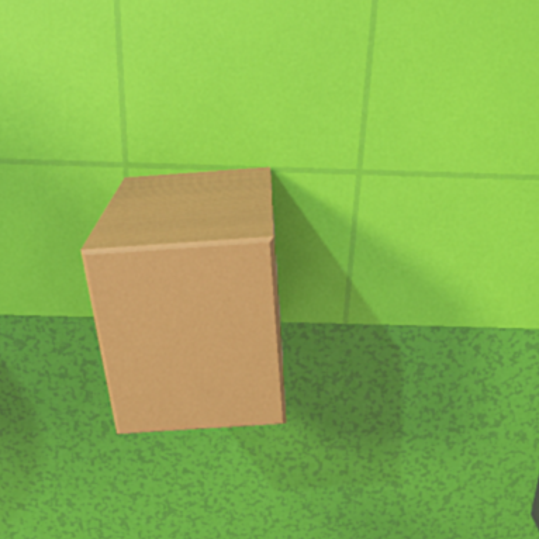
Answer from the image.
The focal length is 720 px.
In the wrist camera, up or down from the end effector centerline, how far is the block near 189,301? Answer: Up 1.6 centimetres
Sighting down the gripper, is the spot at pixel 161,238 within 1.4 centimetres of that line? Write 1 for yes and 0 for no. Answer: 0
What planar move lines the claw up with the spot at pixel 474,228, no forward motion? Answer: Right 6.2 centimetres and up 1.4 centimetres
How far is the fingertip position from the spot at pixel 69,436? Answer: ~10.0 centimetres
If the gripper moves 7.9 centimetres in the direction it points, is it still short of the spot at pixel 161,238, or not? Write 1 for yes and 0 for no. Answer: 0
